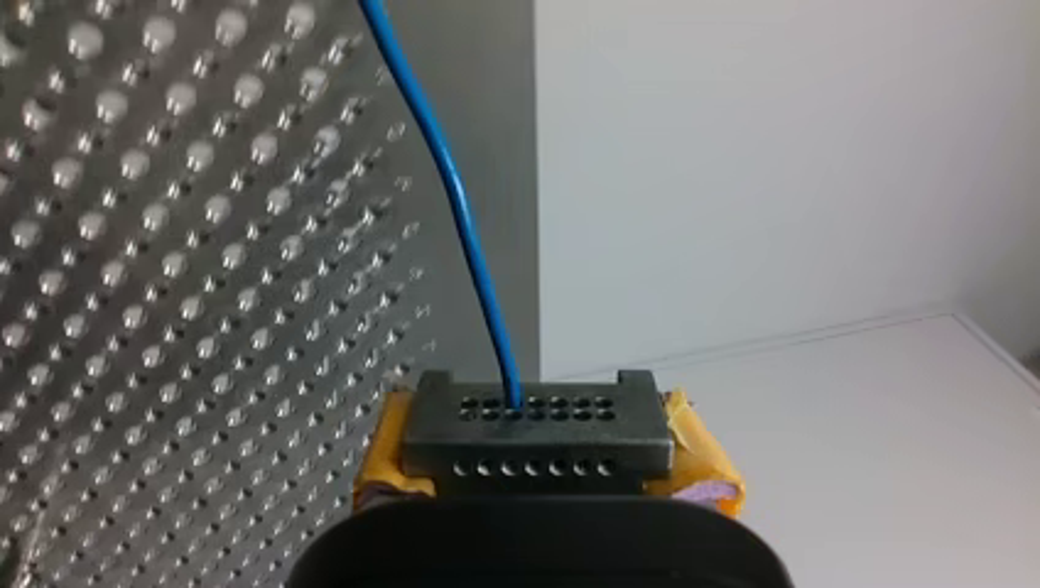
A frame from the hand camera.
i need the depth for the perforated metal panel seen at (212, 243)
26.0 cm.
